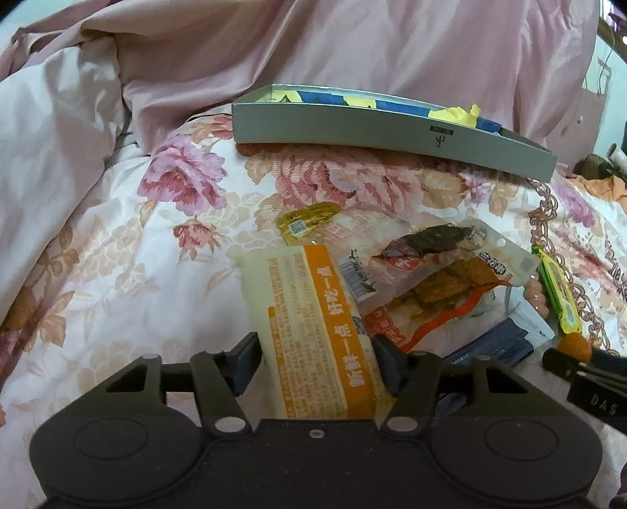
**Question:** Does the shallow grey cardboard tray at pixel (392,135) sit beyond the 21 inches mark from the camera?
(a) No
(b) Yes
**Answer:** a

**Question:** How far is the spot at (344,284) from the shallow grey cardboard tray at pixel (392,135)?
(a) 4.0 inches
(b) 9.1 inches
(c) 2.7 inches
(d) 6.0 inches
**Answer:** d

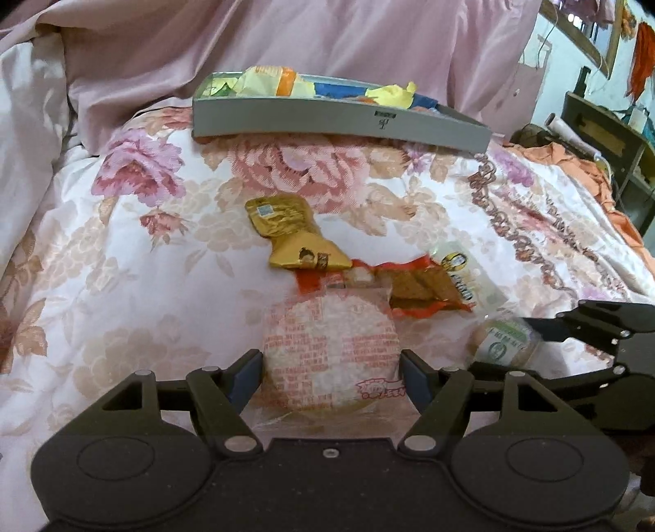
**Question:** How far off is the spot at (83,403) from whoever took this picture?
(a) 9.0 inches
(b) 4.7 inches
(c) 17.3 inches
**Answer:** b

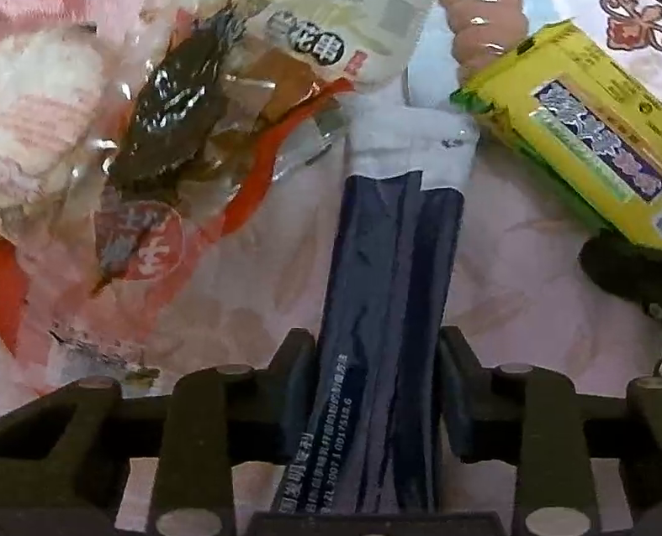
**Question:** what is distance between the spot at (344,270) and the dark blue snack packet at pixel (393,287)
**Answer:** 0.5 inches

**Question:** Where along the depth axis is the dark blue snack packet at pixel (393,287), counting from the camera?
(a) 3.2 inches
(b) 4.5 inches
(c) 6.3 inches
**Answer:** c

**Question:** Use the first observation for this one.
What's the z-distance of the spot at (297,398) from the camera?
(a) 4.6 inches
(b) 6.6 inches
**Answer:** a

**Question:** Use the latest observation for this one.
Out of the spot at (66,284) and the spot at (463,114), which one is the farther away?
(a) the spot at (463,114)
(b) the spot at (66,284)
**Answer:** a

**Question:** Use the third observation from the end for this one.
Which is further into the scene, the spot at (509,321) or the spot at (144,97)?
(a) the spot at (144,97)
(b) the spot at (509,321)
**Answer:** a

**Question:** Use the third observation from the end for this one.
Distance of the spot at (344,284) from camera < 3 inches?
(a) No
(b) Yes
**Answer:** a

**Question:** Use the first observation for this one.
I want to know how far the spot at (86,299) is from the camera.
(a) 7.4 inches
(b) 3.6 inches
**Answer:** a

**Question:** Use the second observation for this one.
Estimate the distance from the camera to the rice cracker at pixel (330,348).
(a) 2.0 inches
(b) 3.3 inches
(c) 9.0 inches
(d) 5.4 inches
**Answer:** d

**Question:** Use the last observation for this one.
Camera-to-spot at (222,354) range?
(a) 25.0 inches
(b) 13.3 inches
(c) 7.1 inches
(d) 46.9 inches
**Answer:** c

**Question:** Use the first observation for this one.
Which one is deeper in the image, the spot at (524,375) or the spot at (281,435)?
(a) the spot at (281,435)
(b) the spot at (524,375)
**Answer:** b

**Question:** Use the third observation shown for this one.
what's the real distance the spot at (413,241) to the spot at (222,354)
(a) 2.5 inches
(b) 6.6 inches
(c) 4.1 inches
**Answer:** a

